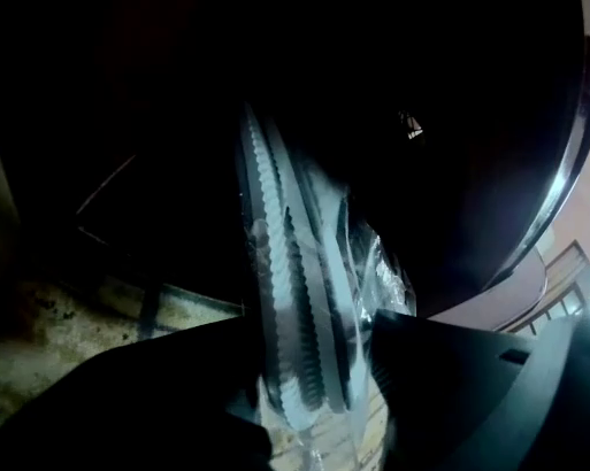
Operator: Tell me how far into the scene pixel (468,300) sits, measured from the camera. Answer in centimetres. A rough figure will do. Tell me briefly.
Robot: Pixel (468,300) sits 23 cm from the camera.
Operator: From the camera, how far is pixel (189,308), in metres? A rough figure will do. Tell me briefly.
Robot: The camera is separated from pixel (189,308) by 0.18 m.
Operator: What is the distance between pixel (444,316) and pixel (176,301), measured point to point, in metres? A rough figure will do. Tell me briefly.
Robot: Between pixel (444,316) and pixel (176,301), the distance is 0.45 m.
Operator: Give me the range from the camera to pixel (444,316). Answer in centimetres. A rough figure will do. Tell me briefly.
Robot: Seen from the camera, pixel (444,316) lies at a depth of 26 cm.
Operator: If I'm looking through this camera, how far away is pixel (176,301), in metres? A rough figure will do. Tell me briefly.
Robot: The distance between the lens and pixel (176,301) is 0.17 m.
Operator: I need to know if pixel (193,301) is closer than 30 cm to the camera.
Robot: Yes
